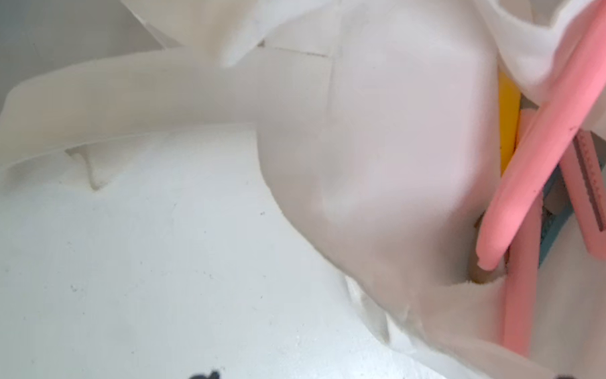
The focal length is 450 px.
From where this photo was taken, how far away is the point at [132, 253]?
Around 0.251 m.
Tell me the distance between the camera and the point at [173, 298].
Around 0.253 m.
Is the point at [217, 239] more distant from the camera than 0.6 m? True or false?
False.
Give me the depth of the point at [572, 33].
Around 0.115 m.
